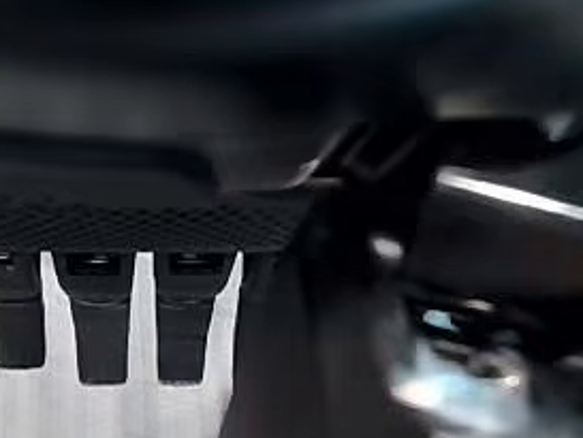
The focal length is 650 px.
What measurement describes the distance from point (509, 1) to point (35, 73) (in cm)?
3.7

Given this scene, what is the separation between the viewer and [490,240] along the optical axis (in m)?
0.067

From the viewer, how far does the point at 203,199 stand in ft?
0.203

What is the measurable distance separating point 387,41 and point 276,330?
44 mm

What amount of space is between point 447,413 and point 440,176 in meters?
0.029

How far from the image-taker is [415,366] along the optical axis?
7.8 centimetres

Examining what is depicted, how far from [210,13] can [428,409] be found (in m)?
0.050

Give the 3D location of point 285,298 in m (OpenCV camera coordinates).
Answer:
(-0.001, 0.010, 0.082)

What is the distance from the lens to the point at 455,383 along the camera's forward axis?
0.077 meters

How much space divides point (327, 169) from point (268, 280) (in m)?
0.023

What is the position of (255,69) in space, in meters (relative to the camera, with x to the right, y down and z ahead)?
(-0.003, -0.012, 0.055)

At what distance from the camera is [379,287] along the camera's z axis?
75 mm

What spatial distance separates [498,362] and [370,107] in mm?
37

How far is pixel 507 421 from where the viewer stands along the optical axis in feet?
0.252

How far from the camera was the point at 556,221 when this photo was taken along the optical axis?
0.066m

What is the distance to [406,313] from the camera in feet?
0.257

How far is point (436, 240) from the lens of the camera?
68 mm

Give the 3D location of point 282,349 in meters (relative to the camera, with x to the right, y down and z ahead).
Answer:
(-0.001, 0.018, 0.087)
